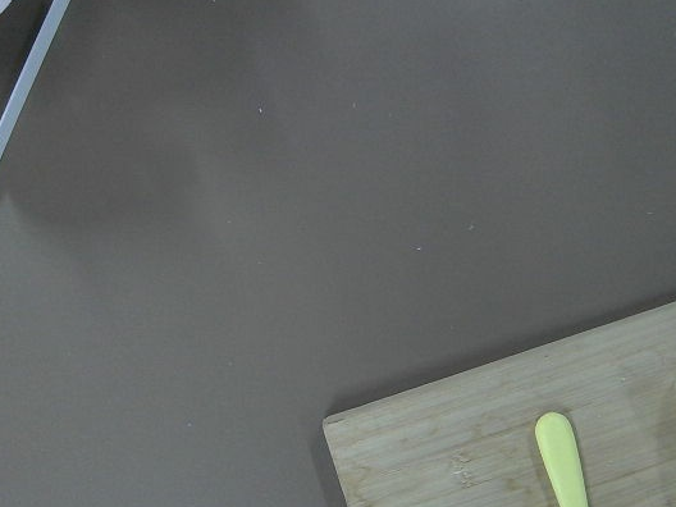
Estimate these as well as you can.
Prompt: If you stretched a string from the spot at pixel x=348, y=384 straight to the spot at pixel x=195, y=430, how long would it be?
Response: 10 centimeters

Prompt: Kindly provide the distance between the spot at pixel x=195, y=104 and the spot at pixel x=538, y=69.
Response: 22 centimeters

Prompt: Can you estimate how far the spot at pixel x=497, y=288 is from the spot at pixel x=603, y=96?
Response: 14 centimeters

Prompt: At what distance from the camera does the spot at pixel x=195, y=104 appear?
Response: 38 centimeters

